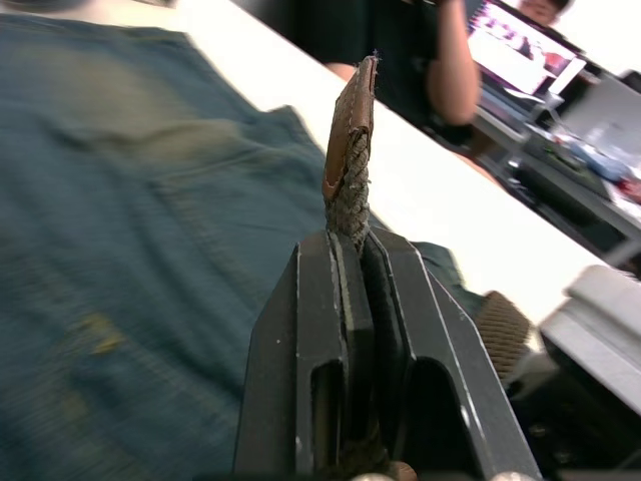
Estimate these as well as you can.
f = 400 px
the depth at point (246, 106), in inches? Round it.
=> 16 inches
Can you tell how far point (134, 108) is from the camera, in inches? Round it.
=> 13 inches
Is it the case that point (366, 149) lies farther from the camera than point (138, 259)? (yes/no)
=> No
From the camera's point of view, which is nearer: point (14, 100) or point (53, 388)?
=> Point (53, 388)
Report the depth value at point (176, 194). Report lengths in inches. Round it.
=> 11 inches
